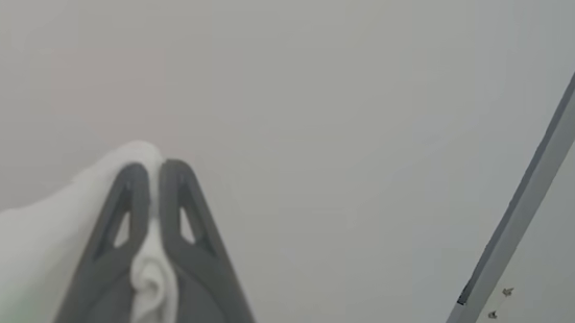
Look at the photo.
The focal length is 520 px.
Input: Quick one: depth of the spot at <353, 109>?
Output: approximately 50.3 cm
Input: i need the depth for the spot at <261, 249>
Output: approximately 59.0 cm
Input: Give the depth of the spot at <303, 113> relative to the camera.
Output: approximately 50.1 cm
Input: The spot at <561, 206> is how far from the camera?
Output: approximately 61.9 cm
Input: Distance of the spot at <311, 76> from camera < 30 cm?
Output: no
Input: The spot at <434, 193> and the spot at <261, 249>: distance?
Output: approximately 18.1 cm
